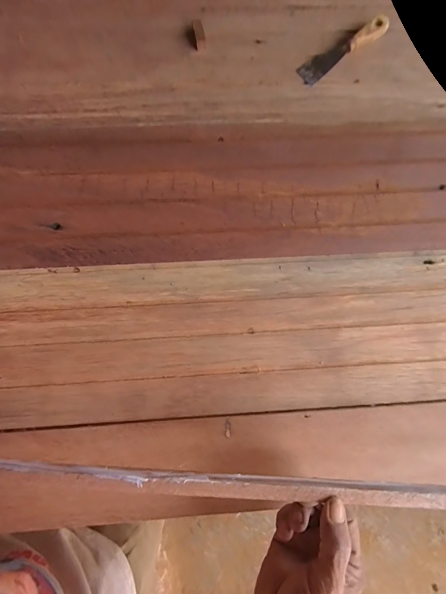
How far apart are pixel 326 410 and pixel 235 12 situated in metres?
0.627

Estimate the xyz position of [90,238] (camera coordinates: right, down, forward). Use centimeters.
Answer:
(-18.3, -8.1, 42.1)

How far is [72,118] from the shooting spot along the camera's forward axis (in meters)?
0.458

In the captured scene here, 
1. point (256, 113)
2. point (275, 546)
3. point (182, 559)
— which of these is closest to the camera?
point (275, 546)

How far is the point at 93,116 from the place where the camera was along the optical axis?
461 mm

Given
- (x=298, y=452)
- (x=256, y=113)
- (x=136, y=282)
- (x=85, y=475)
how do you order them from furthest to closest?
1. (x=256, y=113)
2. (x=136, y=282)
3. (x=298, y=452)
4. (x=85, y=475)

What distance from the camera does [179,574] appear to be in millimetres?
1050

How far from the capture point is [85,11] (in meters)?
0.478

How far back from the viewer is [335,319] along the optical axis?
1.338ft

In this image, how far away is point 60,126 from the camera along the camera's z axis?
45.6cm

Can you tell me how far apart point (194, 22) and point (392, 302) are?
1.699 feet

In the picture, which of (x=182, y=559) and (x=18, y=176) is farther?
(x=182, y=559)

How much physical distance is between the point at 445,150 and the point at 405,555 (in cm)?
135.0

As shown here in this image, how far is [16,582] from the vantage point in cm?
30.8

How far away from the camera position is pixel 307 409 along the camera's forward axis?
0.380 m

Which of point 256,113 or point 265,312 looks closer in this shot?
point 265,312

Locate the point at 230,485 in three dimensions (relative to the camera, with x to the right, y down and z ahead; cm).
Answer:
(0.6, 17.3, 28.1)

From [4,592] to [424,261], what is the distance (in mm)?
603

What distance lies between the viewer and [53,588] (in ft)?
1.121

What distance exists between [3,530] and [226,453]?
10.22 inches

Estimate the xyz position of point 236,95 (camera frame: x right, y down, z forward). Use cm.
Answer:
(2.1, -31.4, 47.7)

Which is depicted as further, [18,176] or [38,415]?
[18,176]

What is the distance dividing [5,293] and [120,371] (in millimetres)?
186
